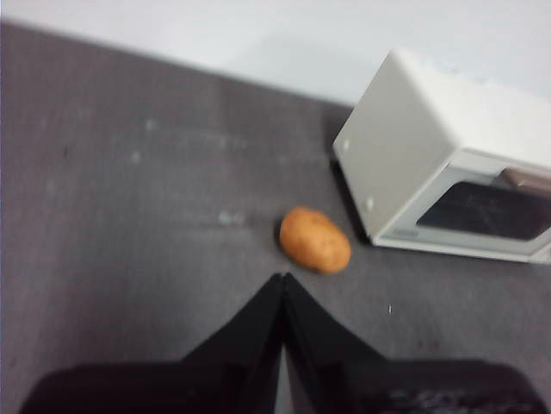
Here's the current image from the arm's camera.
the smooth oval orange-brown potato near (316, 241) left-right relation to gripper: right
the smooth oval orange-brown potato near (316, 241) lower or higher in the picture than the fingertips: higher
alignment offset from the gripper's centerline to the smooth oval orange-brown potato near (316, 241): right 3.9 cm, down 12.4 cm
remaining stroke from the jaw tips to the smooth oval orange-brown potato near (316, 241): 30.6 cm
